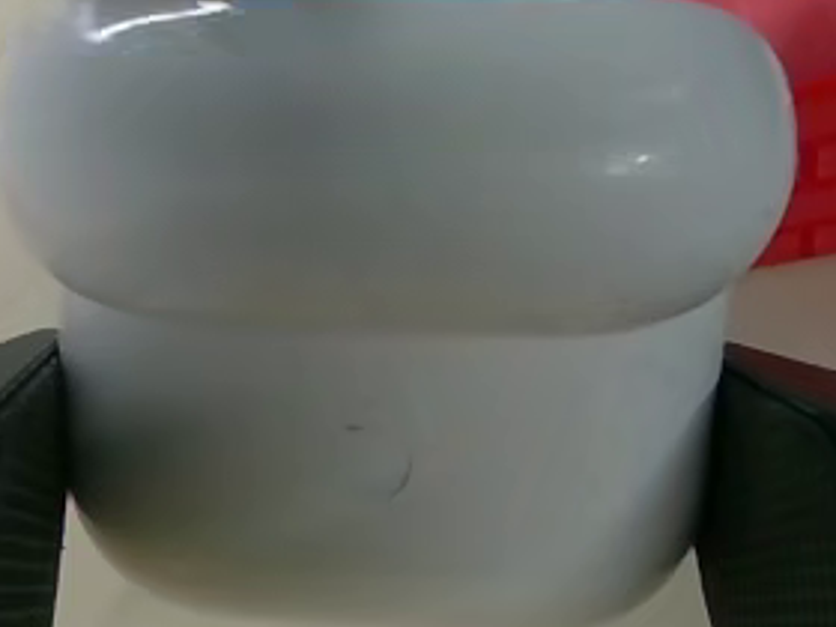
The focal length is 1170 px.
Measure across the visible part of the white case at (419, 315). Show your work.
Physical span ~ 5.0 cm
Edge pixels: (64, 322), (727, 310)
Span in pixels = sqrt((727 - 64)**2 + (322 - 310)**2) = 663 px
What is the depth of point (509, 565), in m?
0.09
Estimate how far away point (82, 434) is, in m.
0.09
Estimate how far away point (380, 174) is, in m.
0.08
